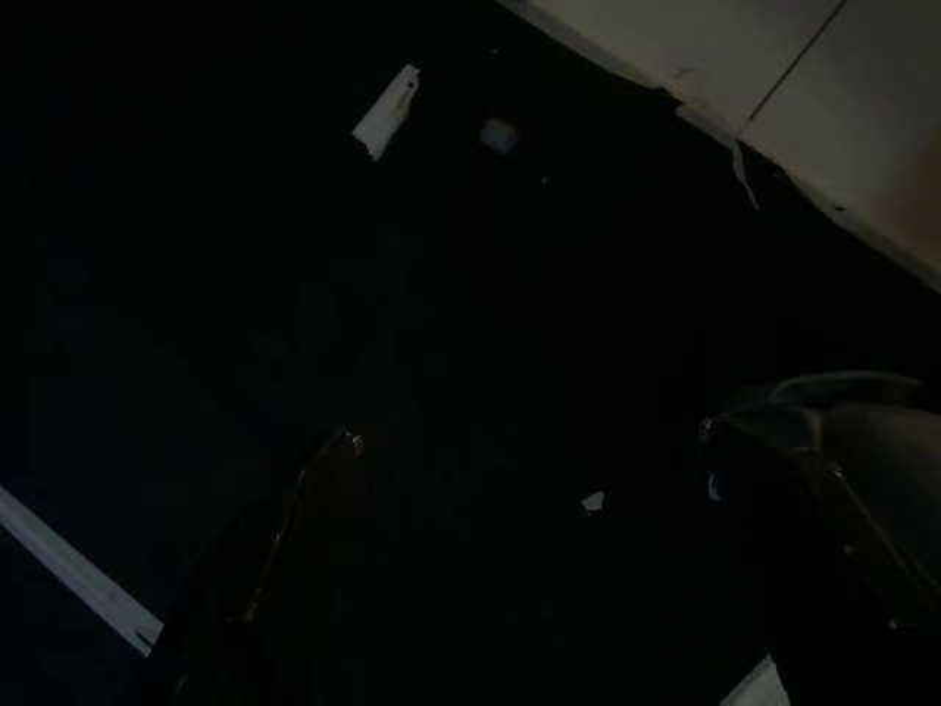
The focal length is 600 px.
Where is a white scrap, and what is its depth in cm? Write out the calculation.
Position in the image: (387, 113)
Edges: (366, 145), (415, 68)
Apparent span = sqrt((415 - 366)^2 + (145 - 68)^2) = 91 px
True span ≈ 7.3 cm
Distance = focal length * true span / apparent span = 600 * 7.3 / 91 = 48.1 cm
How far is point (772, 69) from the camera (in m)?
0.47
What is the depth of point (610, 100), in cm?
47.3
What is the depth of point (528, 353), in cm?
49.5
